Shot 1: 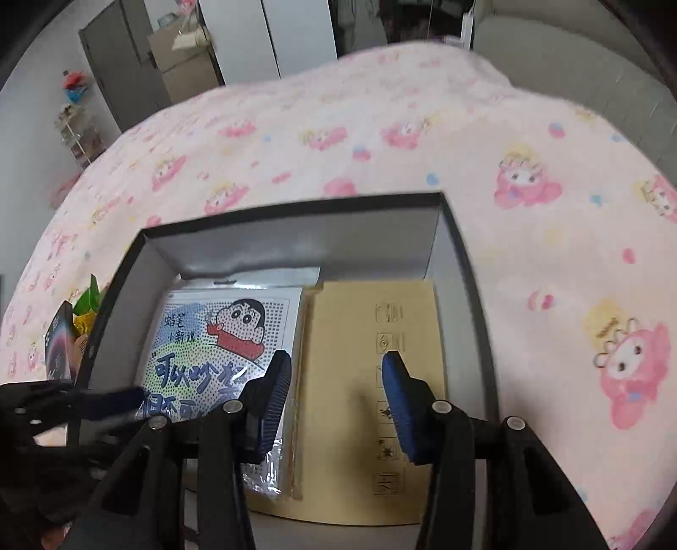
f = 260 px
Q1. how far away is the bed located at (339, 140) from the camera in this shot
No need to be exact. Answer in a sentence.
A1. The estimated depth of the bed located at (339, 140) from the camera is 0.40 metres.

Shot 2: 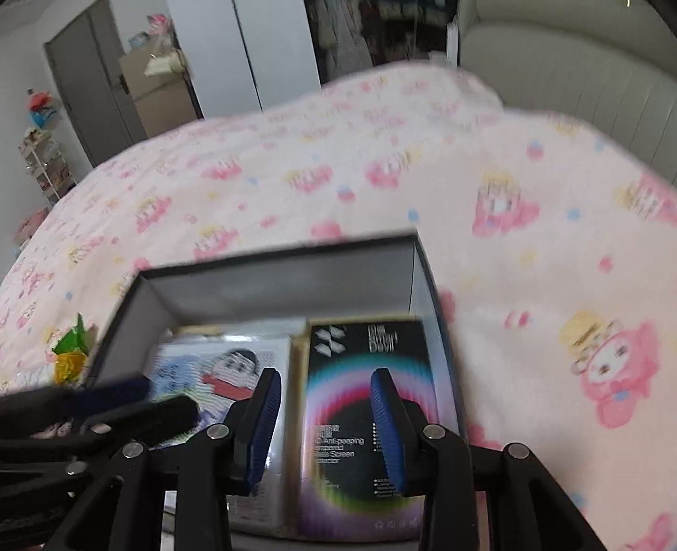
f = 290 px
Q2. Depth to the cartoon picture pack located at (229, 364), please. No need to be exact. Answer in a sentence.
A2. Relative to the camera, the cartoon picture pack located at (229, 364) sits at a depth of 0.25 metres.

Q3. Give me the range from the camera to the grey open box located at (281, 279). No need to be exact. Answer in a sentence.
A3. The distance from the camera to the grey open box located at (281, 279) is 0.28 metres.

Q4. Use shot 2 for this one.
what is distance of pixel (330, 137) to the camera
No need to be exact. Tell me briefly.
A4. Along the camera's viewing axis, pixel (330, 137) is 0.61 metres out.

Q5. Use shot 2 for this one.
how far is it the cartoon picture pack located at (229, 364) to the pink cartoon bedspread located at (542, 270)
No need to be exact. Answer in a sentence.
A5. The vector from the cartoon picture pack located at (229, 364) to the pink cartoon bedspread located at (542, 270) has a length of 0.31 metres.

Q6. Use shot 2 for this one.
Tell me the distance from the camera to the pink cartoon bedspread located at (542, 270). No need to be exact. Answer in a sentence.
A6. The distance from the camera to the pink cartoon bedspread located at (542, 270) is 0.23 metres.

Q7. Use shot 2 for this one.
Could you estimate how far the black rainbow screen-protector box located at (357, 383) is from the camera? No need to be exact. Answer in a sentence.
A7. The estimated depth of the black rainbow screen-protector box located at (357, 383) from the camera is 0.22 metres.

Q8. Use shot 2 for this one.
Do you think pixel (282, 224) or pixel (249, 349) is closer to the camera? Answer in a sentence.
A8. Of pixel (282, 224) and pixel (249, 349), the one in front from the camera's view is pixel (249, 349).

